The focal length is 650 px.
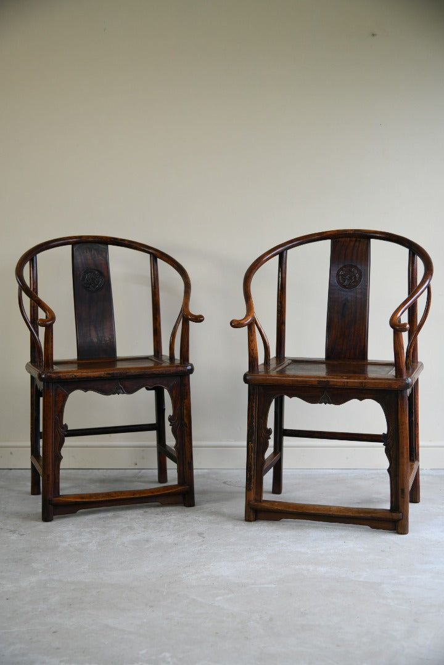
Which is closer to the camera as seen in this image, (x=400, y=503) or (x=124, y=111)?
(x=400, y=503)

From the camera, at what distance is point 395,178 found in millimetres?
2684

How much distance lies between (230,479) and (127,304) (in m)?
0.85

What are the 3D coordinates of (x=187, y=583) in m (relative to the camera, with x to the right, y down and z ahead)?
(-0.09, 0.62, 1.61)

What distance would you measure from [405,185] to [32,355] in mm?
1636

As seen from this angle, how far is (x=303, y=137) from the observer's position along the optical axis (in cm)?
271

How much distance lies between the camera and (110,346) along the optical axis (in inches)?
95.5

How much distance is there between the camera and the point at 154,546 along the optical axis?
6.10 ft

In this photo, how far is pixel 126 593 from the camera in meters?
1.54

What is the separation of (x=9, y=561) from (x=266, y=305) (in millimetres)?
1451

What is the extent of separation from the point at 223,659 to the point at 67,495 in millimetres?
992

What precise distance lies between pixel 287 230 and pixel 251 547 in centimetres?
137

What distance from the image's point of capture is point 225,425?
2771 mm

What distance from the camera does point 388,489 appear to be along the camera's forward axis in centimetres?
242

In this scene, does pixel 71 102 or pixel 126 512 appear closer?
pixel 126 512

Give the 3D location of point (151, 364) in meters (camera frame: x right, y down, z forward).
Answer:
(-0.24, 0.11, 2.20)

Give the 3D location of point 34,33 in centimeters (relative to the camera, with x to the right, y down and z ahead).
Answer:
(-79, -126, 273)

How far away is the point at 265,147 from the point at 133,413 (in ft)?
4.13

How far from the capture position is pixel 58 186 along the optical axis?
274cm

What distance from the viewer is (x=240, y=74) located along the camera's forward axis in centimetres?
271
